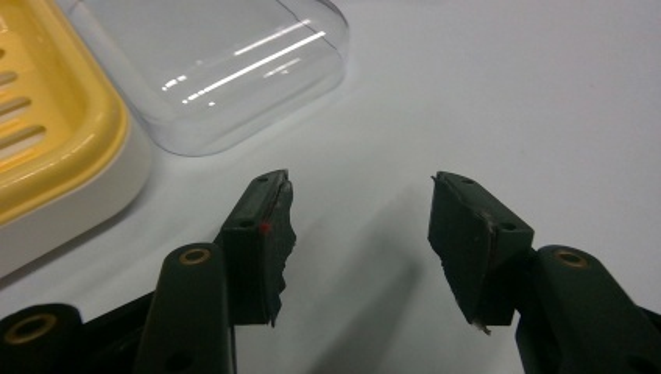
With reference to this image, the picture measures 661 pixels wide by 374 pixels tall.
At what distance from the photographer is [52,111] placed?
0.139m

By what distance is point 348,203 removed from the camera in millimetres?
125

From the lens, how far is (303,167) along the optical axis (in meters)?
0.132

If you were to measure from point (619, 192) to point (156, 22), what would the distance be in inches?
8.90

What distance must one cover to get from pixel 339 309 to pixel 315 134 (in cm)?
7.0

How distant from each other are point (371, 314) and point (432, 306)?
0.79 inches

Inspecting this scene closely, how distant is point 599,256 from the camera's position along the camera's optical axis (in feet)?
0.397

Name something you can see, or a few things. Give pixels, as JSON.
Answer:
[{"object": "clear lid", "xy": [219, 70]}]

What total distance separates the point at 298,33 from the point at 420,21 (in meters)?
0.068

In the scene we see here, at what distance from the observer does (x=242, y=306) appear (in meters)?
0.072

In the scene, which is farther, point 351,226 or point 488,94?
point 488,94

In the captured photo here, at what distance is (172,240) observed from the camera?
115mm

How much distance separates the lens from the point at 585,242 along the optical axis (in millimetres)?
123

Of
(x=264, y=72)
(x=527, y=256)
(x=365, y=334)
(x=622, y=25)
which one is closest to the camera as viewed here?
(x=527, y=256)

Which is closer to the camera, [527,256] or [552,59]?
[527,256]

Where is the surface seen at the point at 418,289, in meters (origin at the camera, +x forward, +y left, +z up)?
(0.111, -0.029, -0.034)

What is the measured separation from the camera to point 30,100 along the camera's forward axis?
0.141 metres

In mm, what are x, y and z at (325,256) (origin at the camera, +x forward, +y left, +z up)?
(115, 2, -23)
